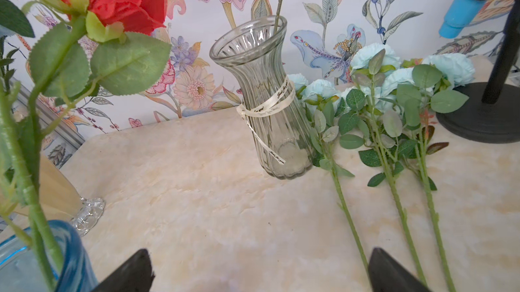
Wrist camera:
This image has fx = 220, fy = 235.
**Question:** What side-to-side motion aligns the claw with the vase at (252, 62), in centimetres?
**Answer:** left by 1.0

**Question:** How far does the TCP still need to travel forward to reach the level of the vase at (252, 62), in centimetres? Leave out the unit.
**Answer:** 18.8

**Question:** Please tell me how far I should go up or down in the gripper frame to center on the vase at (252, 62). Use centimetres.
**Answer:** up by 5.0

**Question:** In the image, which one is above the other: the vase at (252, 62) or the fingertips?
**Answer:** the vase at (252, 62)

